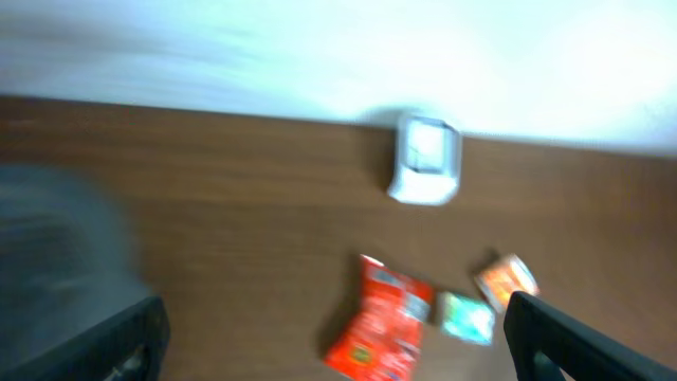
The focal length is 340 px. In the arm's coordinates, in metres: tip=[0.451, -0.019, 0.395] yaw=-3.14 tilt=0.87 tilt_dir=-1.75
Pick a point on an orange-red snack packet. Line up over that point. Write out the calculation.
Orange-red snack packet: pixel (372, 355)
Spot straight below the gripper: (272, 326)
Gap right in the picture ≈ 0.131 m
Gap up in the picture ≈ -0.033 m
Picture right, in the arm's axes = (cos(yaw), sin(yaw)) = (cos(-3.14), sin(-3.14)) = (-1.000, -0.002)
Picture up, in the arm's axes = (-sin(yaw), cos(yaw)) = (0.002, -1.000)
Move = gap right * picture right + gap up * picture up = 0.131 * (-1.000, -0.002) + (-0.033) * (0.002, -1.000) = (-0.131, 0.033) m
Goal = tip + move = (0.451, -0.019) + (-0.131, 0.033) = (0.320, 0.014) m
Length of the move = sqrt((-0.131)^2 + 0.033^2) = 0.135 m
Lined up before the move (within 0.02 m)? 0.135 >= 0.02, so no
